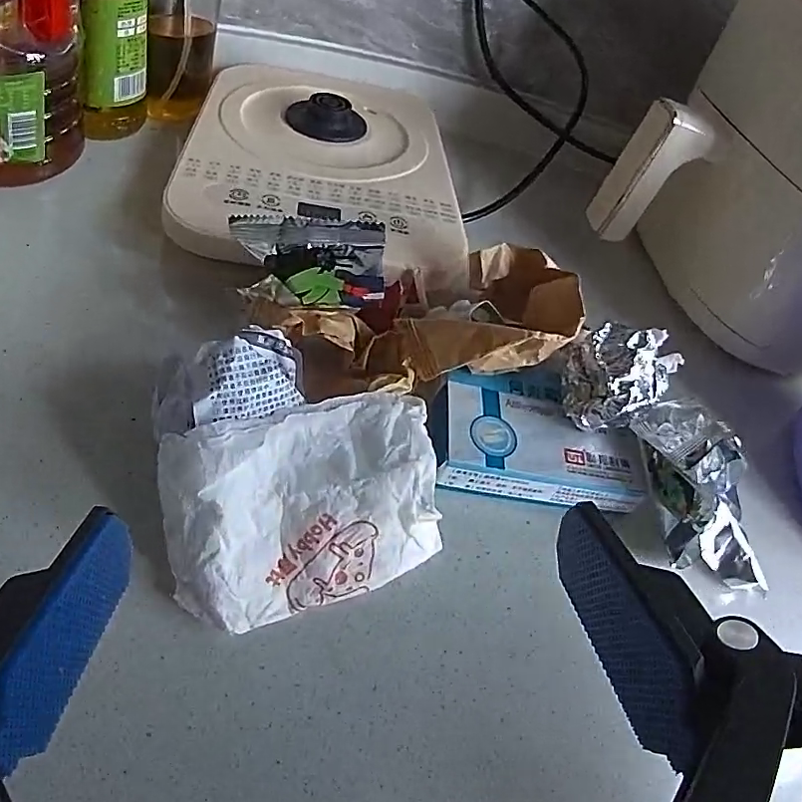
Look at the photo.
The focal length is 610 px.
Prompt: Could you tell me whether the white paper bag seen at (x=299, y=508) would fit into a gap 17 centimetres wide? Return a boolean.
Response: True

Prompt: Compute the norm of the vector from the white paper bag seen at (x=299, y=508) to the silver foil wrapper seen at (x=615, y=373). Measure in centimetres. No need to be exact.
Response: 15 centimetres

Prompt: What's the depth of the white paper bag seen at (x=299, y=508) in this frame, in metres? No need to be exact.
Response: 0.21 metres

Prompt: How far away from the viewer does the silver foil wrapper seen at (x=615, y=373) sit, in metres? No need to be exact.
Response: 0.25 metres

